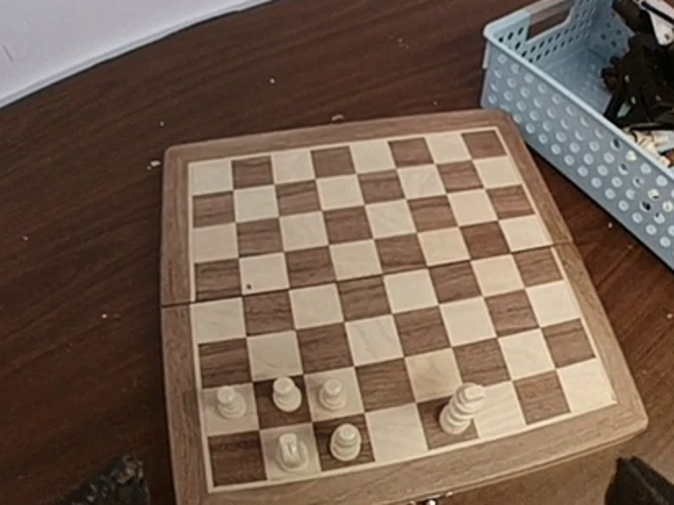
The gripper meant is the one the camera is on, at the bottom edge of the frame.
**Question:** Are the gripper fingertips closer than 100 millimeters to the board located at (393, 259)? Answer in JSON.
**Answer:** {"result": false}

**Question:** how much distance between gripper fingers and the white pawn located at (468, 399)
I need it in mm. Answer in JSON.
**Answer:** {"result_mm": 220}

